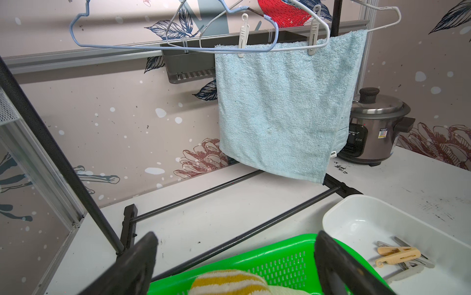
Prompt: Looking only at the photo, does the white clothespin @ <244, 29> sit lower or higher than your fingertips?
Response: higher

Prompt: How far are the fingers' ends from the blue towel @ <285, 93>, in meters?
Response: 0.352

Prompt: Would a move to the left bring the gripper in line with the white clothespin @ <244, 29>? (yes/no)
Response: no

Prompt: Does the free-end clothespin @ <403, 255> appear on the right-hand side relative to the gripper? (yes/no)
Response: yes

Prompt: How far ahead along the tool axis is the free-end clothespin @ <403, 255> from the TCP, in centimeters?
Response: 11.9

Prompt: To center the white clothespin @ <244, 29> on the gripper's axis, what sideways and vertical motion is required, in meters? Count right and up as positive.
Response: 0.021, 0.132

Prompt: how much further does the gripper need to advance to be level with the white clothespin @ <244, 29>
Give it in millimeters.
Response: 340

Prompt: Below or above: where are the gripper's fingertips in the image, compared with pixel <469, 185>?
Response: below

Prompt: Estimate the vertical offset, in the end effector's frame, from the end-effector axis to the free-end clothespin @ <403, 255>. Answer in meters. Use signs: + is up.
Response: -0.214

